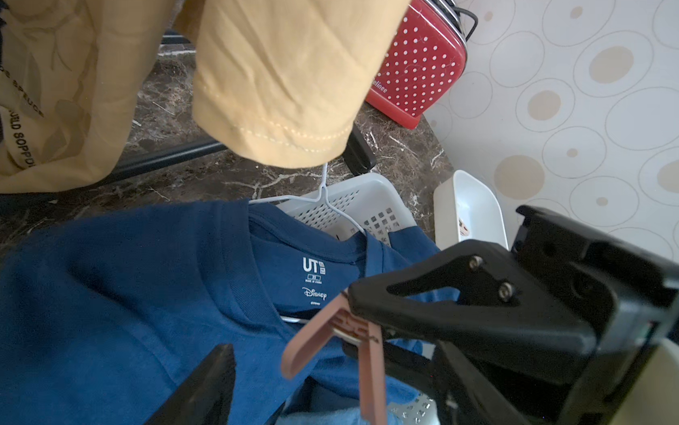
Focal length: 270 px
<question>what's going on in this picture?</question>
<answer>a black gripper with pinkish tips is reaching toward a blue shirt on a white hanger, with a tan garment, a white basket and a red polka-dot item nearby.</answer>
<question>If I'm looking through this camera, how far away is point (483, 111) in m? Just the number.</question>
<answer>0.682</answer>
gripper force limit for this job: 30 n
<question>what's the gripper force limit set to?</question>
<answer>the gripper force limit is 30 n.</answer>
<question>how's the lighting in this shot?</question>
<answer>fairly dim and soft, but clear enough</answer>
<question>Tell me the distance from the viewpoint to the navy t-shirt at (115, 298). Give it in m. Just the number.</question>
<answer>0.164</answer>
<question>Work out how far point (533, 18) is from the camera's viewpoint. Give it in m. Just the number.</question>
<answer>0.565</answer>
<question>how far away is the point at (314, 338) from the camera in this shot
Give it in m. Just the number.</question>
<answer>0.106</answer>
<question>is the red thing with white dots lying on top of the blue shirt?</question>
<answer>no, it's off behind it</answer>
